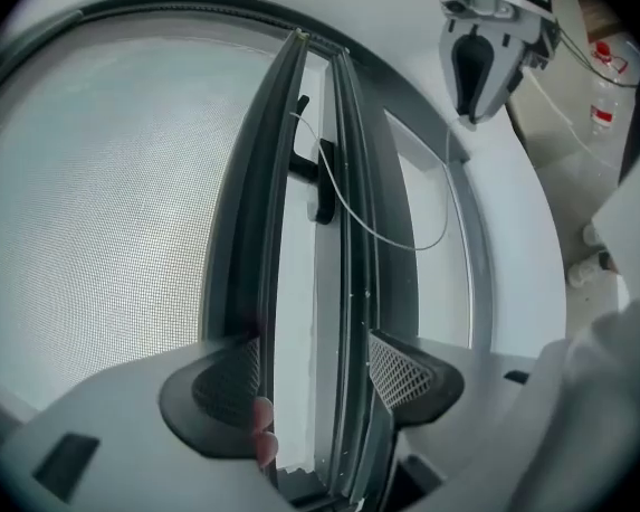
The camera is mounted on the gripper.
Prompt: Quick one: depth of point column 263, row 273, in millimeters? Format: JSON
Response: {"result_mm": 115}

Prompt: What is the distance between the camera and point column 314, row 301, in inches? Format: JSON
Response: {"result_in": 7.5}

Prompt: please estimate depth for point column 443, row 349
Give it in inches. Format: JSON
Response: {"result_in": 2.6}

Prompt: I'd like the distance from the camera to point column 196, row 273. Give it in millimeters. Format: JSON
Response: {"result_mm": 134}

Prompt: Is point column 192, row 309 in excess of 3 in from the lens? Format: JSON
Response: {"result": true}

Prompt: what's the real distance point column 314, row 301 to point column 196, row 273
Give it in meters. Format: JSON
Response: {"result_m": 0.127}

